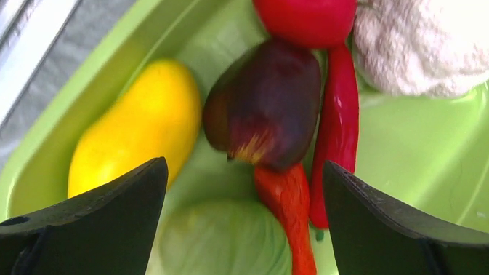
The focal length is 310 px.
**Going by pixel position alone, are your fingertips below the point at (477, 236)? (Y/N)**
N.

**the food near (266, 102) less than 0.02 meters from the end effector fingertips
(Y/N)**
N.

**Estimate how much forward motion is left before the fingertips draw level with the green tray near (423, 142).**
0.087 meters.

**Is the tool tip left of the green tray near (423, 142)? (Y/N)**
Y.

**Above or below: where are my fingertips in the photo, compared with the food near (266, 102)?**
Below.

